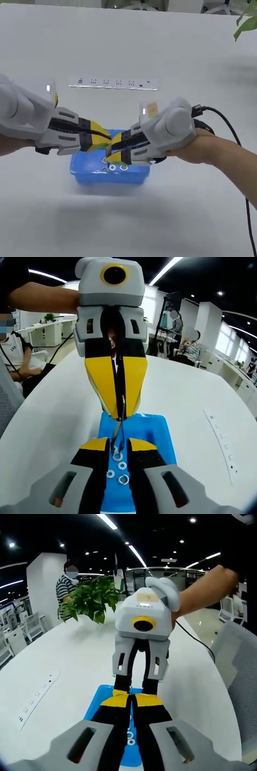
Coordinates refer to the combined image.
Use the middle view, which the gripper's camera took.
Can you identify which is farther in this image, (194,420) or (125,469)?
(194,420)

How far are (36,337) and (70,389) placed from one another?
3.83 meters

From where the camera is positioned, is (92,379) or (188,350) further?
(188,350)

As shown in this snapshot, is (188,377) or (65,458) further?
(188,377)

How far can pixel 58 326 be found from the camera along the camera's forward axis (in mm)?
2496

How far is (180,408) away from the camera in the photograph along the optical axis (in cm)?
32.8

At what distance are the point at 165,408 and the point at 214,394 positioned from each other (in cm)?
37.7

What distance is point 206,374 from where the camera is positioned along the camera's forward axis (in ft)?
2.27

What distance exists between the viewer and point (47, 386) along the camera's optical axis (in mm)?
287

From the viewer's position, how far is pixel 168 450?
159mm

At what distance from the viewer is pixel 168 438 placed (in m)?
0.17

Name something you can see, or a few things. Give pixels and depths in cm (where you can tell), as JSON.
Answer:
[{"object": "tweezers", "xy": [120, 427]}, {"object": "washers", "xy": [122, 479], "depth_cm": 13.9}]

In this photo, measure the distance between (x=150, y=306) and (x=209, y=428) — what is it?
4299 millimetres

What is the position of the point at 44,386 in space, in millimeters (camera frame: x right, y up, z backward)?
(-259, -3, -282)

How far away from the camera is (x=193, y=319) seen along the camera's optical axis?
130.87 inches

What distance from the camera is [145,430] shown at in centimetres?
23.0

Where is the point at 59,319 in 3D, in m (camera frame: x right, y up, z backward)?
(-2.463, 2.454, -3.078)

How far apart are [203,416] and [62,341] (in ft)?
13.20
